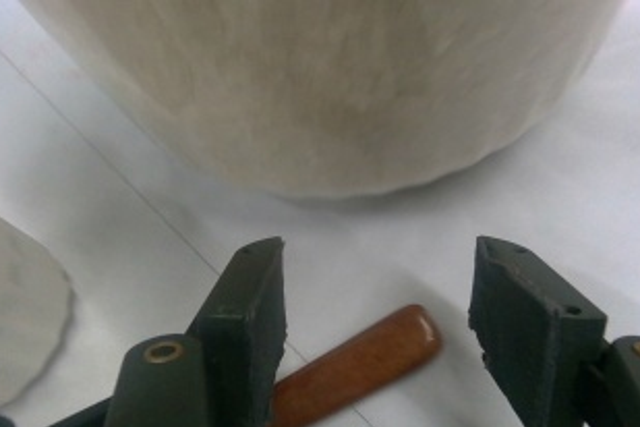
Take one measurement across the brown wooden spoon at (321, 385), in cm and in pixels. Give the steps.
Physical span ≈ 1.5 cm
Opposite edges: (309, 363), (337, 412)
Span in pixels = √((337 - 309)² + (412 - 363)²) = 56 px
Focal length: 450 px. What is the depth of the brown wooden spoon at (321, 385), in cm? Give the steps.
Distance = focal length × physical span / span in pixels = 450 × 1.5 / 56 = 12.1 cm
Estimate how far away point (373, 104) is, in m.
0.093
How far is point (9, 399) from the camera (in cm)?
13.2
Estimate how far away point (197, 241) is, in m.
0.153
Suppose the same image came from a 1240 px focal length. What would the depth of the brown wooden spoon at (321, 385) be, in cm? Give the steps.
Distance = focal length × physical span / span in pixels = 1240 × 1.5 / 56 = 33.2 cm
